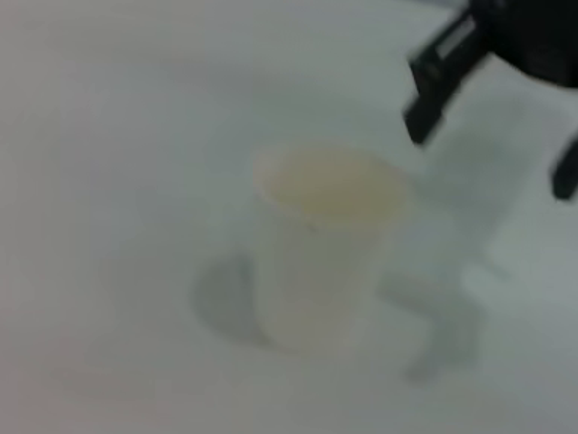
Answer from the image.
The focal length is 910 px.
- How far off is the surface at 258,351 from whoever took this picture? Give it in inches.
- 16.6 in
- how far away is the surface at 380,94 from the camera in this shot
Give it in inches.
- 26.8 in
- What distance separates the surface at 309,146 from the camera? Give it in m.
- 0.428 m
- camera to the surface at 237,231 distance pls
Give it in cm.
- 50.3 cm
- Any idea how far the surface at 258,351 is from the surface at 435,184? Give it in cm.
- 20.8 cm
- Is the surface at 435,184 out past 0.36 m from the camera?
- yep
